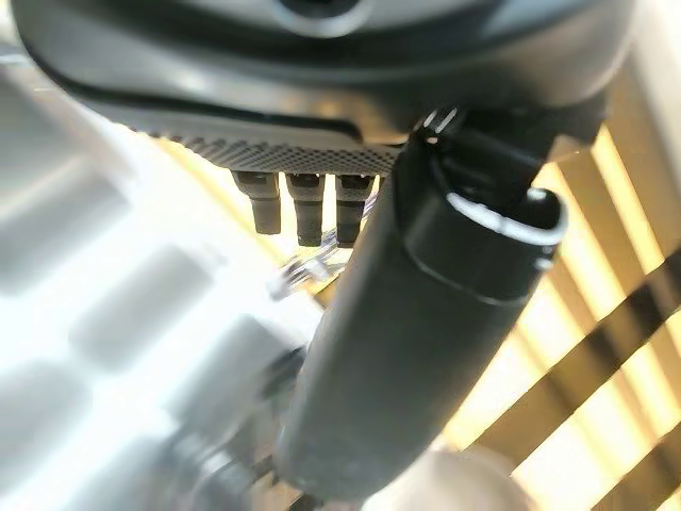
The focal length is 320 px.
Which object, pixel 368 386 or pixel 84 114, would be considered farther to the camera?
pixel 84 114

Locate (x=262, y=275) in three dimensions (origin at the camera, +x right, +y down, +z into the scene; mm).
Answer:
(-127, 8, 445)

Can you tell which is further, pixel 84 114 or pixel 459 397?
pixel 84 114

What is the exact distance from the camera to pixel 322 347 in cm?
8.0

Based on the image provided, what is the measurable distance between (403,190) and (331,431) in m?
0.07

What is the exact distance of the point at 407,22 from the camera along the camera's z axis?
0.04 meters

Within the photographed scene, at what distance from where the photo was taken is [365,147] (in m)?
0.07

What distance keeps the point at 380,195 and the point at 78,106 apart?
0.46 meters

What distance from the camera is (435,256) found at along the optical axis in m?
0.06

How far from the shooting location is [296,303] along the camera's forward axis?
1.569ft

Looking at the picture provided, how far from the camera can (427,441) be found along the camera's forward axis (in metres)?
0.08

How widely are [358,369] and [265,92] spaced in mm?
58

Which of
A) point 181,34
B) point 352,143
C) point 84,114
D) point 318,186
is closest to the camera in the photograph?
point 181,34

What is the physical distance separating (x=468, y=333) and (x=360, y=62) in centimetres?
5.0

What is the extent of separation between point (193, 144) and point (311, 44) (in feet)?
0.12

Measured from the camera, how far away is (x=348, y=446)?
0.293 feet

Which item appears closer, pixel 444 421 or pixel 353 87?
pixel 353 87

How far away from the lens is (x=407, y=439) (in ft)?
0.27

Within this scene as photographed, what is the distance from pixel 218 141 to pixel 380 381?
0.202ft

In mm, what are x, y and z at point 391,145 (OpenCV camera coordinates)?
(7, -24, 64)

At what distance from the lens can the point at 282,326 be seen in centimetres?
46.3

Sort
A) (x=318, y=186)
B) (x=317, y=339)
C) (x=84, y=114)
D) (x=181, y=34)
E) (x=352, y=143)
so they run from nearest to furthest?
(x=181, y=34), (x=352, y=143), (x=317, y=339), (x=318, y=186), (x=84, y=114)

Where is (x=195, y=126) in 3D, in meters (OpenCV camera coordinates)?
(-0.028, -0.025, 0.058)
